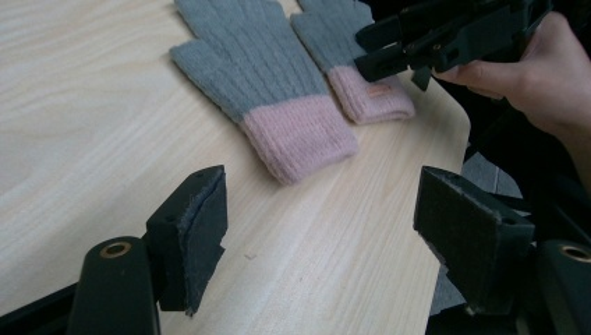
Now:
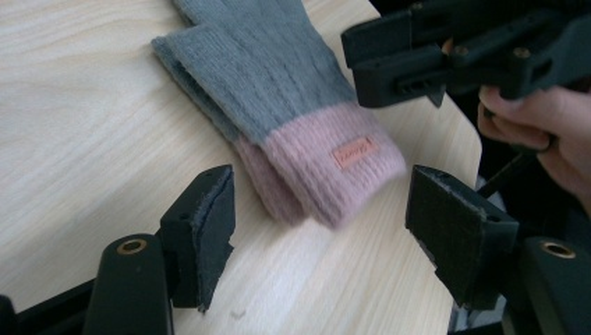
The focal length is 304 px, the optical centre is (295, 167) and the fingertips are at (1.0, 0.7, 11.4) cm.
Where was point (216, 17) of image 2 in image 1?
[213, 30]
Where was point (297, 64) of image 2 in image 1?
[275, 66]
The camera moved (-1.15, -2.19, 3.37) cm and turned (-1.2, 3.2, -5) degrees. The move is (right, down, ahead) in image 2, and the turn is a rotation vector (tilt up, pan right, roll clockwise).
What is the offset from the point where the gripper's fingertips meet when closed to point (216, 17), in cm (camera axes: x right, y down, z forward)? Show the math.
In image 1: (213, 30)
Lens distortion: small
With the camera's turn undone = (213, 30) rotated by (1.2, -3.2, 5) degrees = (207, 12)
Parallax in x = 207 - 216 = -9 px, too small to triangulate
Depth by eye ≈ 17.4 cm
Right of the camera = (x - centre x) × depth / focal length = (216 - 295) × 17.4 / 304 = -4.5 cm
Down from the camera = (y - centre y) × depth / focal length = (17 - 167) × 17.4 / 304 = -8.6 cm
Offset = (right, down, depth) - fingertips = (-4.5, -8.6, 17.4) - (1.0, 0.7, 11.4) = (-5.5, -9.3, 6.0) cm
Between the fingers? no
